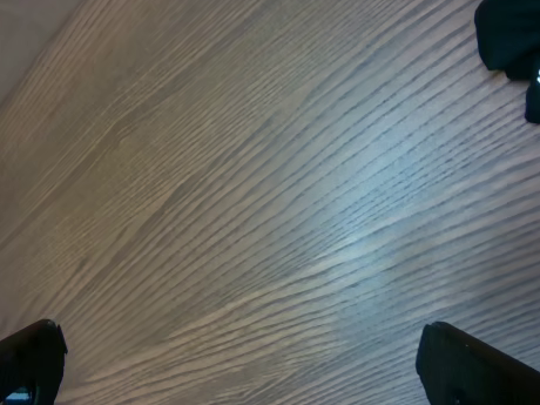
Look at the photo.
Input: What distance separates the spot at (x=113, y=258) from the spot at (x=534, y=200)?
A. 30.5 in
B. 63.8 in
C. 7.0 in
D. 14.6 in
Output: D.
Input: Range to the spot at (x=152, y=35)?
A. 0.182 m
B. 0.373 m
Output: B.
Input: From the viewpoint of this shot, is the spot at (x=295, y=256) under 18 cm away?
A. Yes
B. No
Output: B.
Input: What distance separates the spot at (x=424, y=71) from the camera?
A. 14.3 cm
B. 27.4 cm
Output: B.
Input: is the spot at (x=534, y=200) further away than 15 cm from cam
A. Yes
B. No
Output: A.
